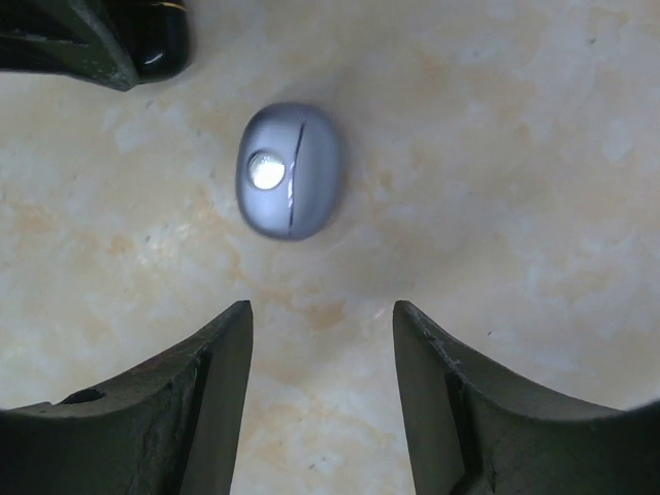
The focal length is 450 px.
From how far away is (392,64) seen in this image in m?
0.215

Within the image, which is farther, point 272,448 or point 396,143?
point 272,448

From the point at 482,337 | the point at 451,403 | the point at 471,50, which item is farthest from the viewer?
the point at 482,337

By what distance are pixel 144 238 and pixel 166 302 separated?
35 mm

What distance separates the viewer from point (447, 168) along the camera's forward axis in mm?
221

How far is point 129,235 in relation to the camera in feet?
0.758

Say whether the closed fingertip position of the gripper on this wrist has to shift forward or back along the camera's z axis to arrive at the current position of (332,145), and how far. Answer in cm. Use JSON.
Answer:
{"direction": "forward", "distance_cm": 5.1}

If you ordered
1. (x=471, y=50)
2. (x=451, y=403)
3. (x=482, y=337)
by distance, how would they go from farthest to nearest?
(x=482, y=337) → (x=471, y=50) → (x=451, y=403)

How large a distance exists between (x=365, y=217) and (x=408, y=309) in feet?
0.313

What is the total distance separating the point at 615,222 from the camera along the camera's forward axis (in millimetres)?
222

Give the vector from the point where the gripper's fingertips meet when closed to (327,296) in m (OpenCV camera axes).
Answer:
(0.001, 0.004, 0.084)

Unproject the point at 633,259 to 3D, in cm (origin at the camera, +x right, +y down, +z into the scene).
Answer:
(15.5, 0.6, 22.4)

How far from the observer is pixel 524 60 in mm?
212

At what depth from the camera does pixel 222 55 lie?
0.217 m

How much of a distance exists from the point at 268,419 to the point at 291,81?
17.7 centimetres

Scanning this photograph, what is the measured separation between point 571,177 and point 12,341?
0.306m

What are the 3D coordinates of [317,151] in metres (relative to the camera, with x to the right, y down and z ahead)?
(-0.006, -0.042, 0.197)

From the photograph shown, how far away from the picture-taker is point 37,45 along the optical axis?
0.161 m

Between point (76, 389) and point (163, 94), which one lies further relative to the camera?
point (76, 389)

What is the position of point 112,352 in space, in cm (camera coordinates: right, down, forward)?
(-11.7, 5.7, 24.1)

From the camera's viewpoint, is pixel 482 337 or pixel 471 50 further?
pixel 482 337

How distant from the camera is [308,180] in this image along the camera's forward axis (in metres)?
0.197

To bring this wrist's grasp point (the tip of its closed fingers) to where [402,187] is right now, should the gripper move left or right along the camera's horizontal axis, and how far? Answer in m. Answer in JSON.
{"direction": "right", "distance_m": 0.039}

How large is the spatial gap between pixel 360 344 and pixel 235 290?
0.072 metres

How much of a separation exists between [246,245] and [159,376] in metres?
0.149

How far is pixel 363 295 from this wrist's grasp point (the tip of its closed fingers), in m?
0.085

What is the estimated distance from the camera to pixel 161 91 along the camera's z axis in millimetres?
220
